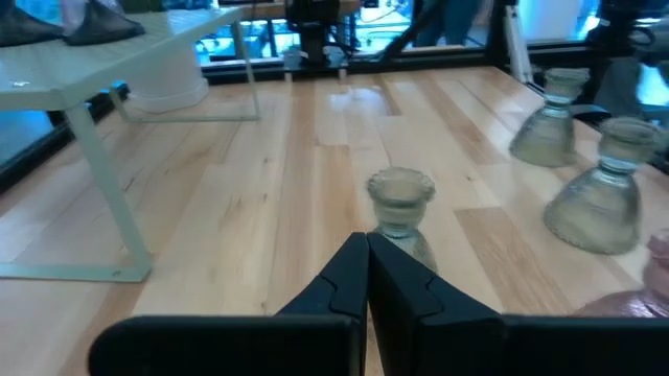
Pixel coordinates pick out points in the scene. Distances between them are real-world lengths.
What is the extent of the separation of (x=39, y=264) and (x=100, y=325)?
108 mm

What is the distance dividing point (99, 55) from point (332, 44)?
0.515 m

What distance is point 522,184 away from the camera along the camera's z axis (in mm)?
353

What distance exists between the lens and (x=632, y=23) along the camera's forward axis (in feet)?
2.138

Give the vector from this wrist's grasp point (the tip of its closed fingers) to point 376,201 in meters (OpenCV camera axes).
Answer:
(0.014, -0.014, 0.098)

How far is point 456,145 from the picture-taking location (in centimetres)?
42.9

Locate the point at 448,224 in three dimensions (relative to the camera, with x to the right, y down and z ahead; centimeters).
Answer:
(10.2, 2.9, 30.8)

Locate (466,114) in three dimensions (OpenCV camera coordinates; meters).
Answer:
(0.194, -0.117, 0.506)

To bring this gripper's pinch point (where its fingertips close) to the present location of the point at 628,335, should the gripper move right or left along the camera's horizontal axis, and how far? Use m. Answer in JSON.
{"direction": "right", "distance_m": 0.020}

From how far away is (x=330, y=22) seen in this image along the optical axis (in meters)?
0.644

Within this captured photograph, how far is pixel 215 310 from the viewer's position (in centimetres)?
24.4

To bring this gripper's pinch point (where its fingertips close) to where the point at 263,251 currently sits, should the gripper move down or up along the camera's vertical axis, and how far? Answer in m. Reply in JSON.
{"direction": "down", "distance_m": 0.032}

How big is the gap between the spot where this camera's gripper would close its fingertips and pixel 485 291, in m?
0.177

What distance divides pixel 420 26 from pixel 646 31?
0.438m

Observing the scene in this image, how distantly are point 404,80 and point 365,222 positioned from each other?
421 millimetres

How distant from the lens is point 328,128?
0.486 metres

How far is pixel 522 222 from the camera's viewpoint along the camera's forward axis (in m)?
0.304

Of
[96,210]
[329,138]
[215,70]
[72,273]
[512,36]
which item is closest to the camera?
[72,273]

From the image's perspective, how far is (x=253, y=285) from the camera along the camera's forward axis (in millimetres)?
262

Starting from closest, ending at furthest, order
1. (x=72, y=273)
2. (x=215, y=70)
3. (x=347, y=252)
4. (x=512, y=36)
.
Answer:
(x=347, y=252)
(x=72, y=273)
(x=512, y=36)
(x=215, y=70)

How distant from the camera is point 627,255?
0.875 feet

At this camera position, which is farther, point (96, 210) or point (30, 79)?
point (96, 210)

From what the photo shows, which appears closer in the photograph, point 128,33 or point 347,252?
point 347,252

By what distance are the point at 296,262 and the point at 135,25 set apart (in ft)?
0.897

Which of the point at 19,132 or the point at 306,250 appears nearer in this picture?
the point at 306,250

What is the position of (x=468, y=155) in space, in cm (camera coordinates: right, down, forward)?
(15.9, -4.5, 40.7)

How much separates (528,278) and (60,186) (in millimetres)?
497
